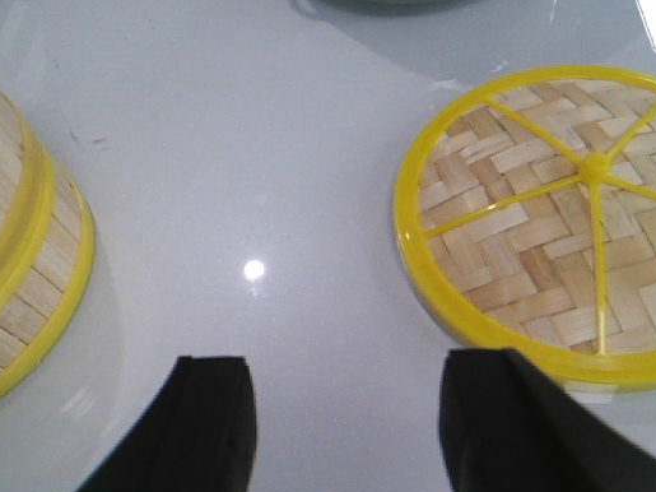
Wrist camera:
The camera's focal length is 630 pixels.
| pixel <572, 486> z-depth (inches) | 2.9 |
| pixel <455, 365> depth from viewpoint (inches) | 4.1 |
| camera depth of pixel <347, 158> (inches) | 17.1 |
